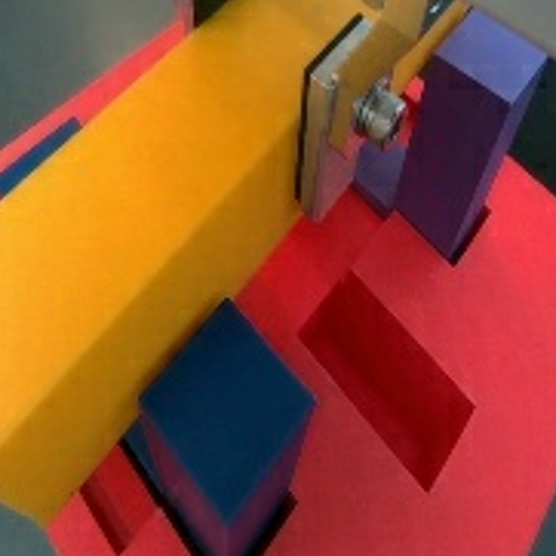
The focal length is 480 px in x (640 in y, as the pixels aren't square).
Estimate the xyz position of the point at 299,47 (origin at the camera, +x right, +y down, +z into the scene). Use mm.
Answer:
(6, -45, 123)

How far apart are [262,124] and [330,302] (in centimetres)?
11.9

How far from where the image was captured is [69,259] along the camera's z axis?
0.305ft

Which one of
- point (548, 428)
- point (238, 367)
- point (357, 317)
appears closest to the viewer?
point (238, 367)

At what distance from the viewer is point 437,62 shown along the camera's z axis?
16.9cm

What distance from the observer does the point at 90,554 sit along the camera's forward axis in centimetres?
14.8

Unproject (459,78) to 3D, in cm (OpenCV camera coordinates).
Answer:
(6.2, -5.2, 16.6)

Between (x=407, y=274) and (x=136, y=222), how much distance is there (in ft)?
0.448

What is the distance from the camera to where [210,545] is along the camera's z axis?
0.138 meters

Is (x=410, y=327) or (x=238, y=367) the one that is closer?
(x=238, y=367)

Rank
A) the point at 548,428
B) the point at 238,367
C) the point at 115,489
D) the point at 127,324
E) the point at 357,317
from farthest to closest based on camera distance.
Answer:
the point at 357,317 > the point at 548,428 > the point at 115,489 > the point at 238,367 > the point at 127,324

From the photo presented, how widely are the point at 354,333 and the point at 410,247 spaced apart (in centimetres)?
3.8

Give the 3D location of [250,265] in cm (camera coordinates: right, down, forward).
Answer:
(-0.8, -0.3, 13.4)

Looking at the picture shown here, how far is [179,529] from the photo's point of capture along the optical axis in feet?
0.537

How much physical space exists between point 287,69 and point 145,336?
0.199 ft

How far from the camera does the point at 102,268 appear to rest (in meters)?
0.093

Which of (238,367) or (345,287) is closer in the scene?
(238,367)

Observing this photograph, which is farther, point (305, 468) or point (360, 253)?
point (360, 253)

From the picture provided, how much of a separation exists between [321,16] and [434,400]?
13.0 centimetres

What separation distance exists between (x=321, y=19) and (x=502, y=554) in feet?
0.466

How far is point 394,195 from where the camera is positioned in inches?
8.86

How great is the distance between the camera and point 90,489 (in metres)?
0.165

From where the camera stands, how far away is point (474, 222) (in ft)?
0.754
